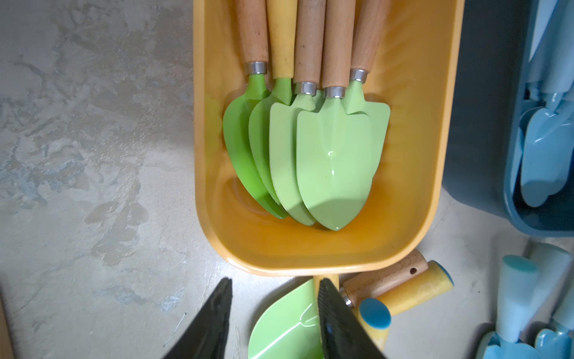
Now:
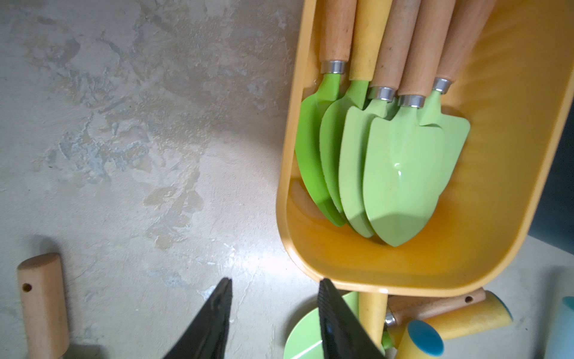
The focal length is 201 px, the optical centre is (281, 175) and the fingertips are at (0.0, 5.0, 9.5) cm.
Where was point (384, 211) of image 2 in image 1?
[322, 198]
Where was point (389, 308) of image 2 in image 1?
[344, 291]
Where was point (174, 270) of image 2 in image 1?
[126, 285]
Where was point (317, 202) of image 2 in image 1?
[257, 198]
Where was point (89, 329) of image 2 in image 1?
out of view
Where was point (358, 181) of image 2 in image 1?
[292, 173]
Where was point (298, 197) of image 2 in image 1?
[242, 196]
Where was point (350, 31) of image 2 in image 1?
[263, 33]
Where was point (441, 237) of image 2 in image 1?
[377, 214]
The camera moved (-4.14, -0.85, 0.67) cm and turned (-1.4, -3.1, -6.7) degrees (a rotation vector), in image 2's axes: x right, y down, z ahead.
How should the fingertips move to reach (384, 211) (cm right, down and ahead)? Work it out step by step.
Same point in image 1: (322, 198)
Lens distortion: small
Without the rotation = (322, 198) rotated by (1.4, 3.1, 6.7) degrees = (331, 199)
Shift in x = 331 - 384 = -53 px
Pixels from centre = 331 - 281 = 50 px
Depth = (focal length * move right - pixels from centre * move ahead) / shift = (201 * (-4.14) - 50 * 0.67) / (-53) = (-832.14 - 33.5) / (-53) = -865.64 / (-53) = 16.3 cm
Right of the camera ~ 8.4 cm
Down from the camera ~ 2.7 cm
Offset = (right, down, depth) - fingertips = (8.4, 2.7, 16.3) - (0.0, 5.0, 9.5) = (8.4, -2.3, 6.8) cm
Between the fingers? no
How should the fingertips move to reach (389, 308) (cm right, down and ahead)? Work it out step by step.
Same point in image 1: (344, 291)
Lens distortion: small
Without the rotation = (344, 291) rotated by (1.4, 3.1, 6.7) degrees = (341, 294)
Shift in x = 341 - 389 = -48 px
Pixels from centre = 341 - 281 = 60 px
Depth = (focal length * move right - pixels from centre * move ahead) / shift = (201 * (-4.14) - 60 * 0.67) / (-48) = (-832.14 - 40.2) / (-48) = -872.34 / (-48) = 18.2 cm
Right of the camera ~ 9.8 cm
Down from the camera ~ 11.3 cm
Offset = (right, down, depth) - fingertips = (9.8, 11.3, 18.2) - (0.0, 5.0, 9.5) = (9.8, 6.3, 8.7) cm
Between the fingers? no
